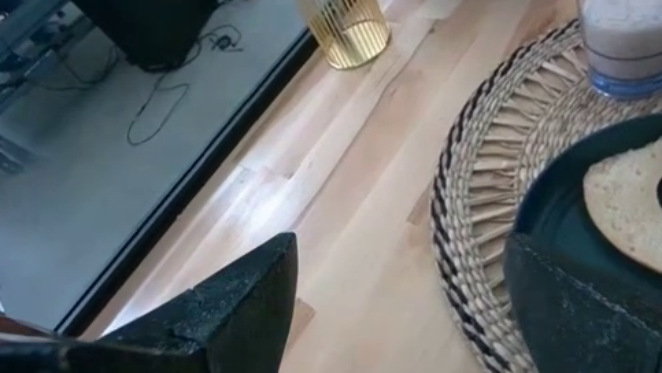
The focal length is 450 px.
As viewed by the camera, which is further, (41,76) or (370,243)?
(41,76)

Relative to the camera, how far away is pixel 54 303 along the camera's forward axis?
1834 mm

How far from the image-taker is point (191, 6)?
8.133 feet

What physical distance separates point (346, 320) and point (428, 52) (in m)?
0.274

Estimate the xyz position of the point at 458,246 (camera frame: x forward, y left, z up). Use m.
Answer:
(0.314, -0.091, -0.043)

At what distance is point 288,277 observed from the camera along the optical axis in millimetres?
96

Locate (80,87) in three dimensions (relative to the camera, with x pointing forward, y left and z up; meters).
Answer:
(2.836, 1.552, 0.619)

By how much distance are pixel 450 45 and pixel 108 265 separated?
407mm

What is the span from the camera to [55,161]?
2457 mm

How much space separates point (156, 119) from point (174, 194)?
75.46 inches

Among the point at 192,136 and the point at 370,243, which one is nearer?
the point at 370,243

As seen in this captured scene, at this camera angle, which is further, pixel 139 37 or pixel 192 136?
pixel 139 37

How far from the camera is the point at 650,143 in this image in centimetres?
26.8

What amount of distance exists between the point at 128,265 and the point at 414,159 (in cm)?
30.4

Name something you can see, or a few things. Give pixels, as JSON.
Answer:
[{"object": "clear glass", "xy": [643, 7]}]

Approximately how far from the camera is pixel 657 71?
28.8 cm

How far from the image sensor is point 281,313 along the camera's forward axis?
0.092 m

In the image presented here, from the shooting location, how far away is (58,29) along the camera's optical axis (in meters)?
2.919
